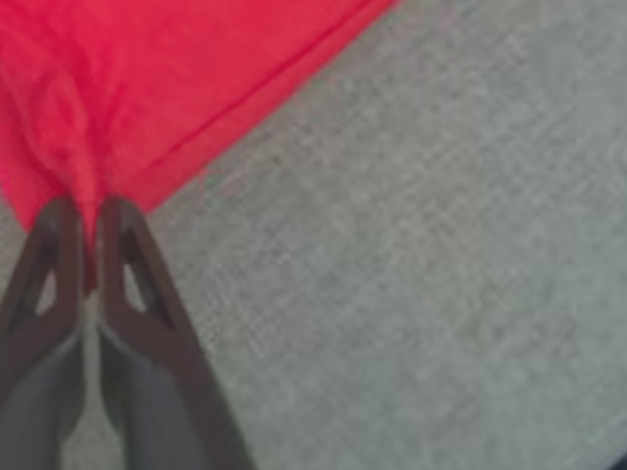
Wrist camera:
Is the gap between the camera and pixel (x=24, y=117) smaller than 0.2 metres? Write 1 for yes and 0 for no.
1
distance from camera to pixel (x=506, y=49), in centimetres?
Approx. 15.1 centimetres.
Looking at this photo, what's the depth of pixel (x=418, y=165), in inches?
Approx. 5.7 inches.
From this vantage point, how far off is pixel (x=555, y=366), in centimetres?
Approx. 14.7 centimetres.
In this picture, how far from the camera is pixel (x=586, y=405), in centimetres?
Approx. 14.8 centimetres.
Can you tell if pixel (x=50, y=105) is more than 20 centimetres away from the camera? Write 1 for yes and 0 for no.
0
